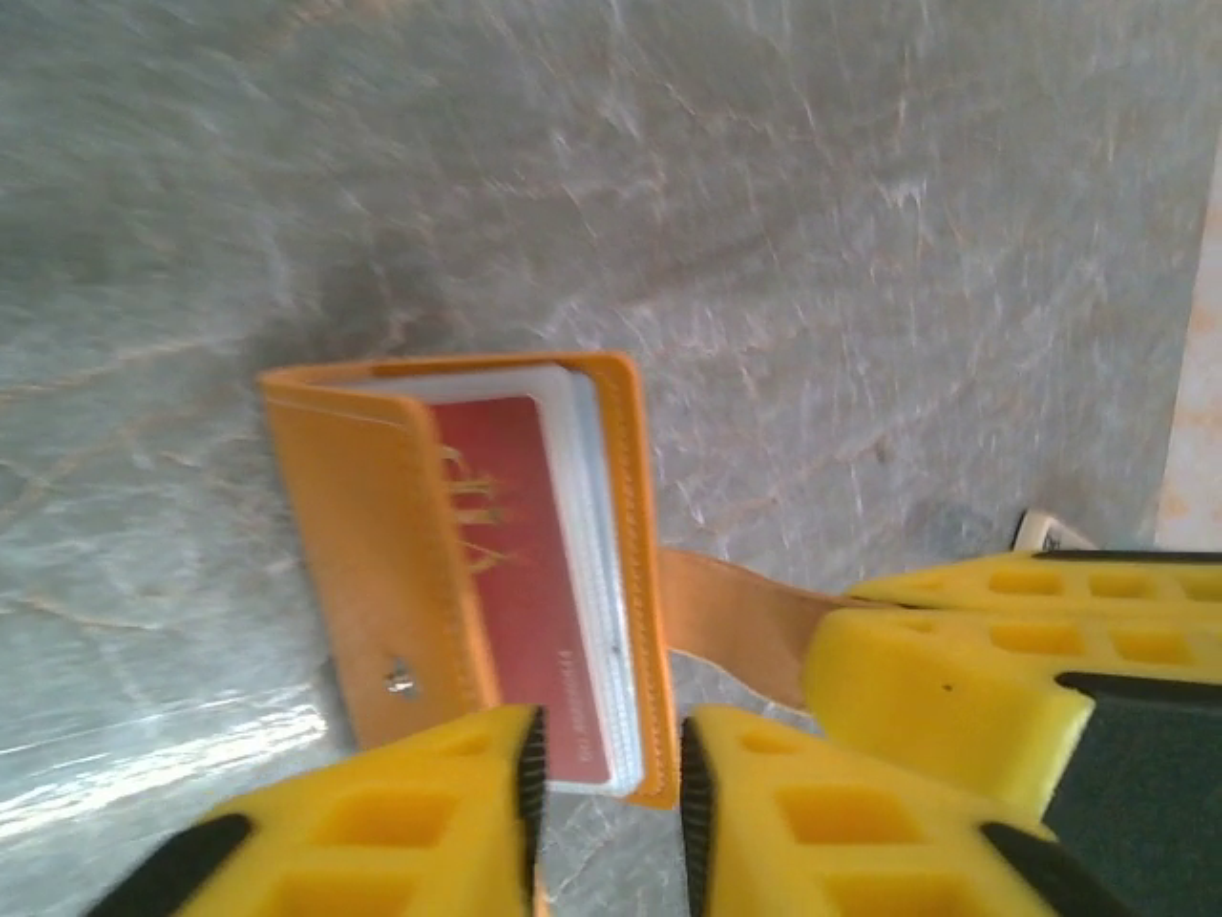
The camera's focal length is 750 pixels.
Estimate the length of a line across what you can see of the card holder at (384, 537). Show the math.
Real span: about 7.5 cm
Opposite edges: (321, 608), (660, 561)
Span in the image = sqrt((660 - 321)^2 + (608 - 561)^2) = 342 px
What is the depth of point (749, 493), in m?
0.260
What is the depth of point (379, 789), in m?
0.071
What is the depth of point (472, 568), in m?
0.146
